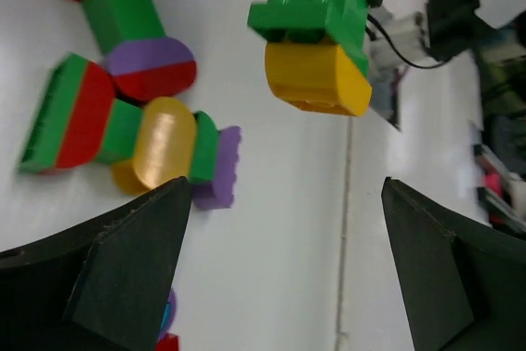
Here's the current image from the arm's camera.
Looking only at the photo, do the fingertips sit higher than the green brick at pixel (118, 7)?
No
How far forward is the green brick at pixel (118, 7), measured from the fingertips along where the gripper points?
Approx. 5.0 in
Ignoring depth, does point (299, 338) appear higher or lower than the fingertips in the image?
Lower
